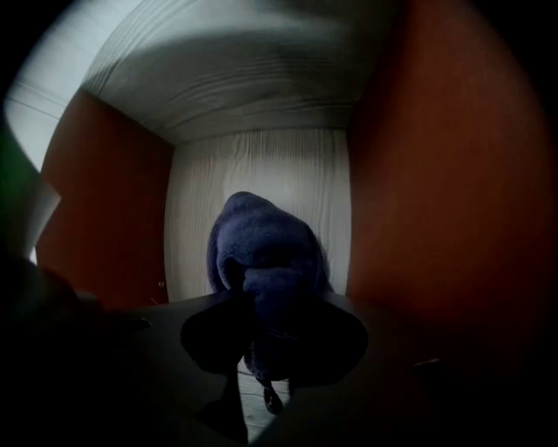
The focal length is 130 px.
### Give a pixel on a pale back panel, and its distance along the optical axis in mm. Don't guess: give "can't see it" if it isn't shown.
(261, 166), 117mm

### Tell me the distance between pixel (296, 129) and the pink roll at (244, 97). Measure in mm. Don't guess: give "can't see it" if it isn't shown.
can't see it

